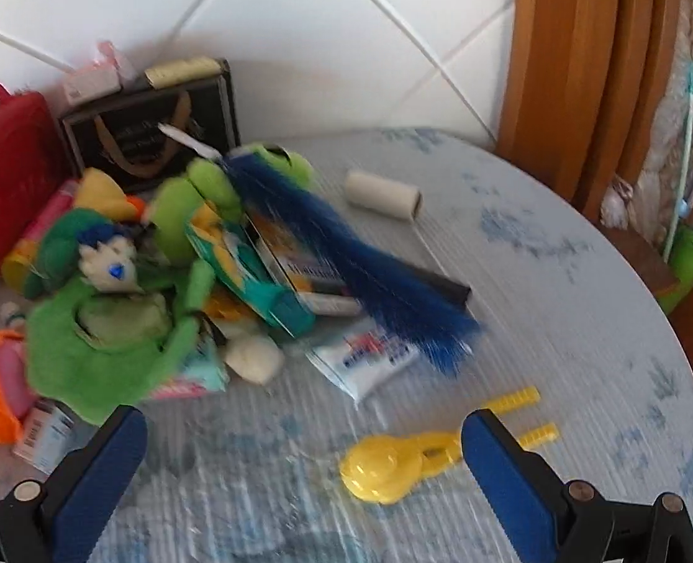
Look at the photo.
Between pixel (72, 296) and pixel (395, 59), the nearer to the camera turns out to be pixel (72, 296).
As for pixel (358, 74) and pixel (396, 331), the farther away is pixel (358, 74).
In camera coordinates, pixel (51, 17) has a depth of 38.4 cm.
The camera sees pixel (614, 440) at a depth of 28.0 cm.
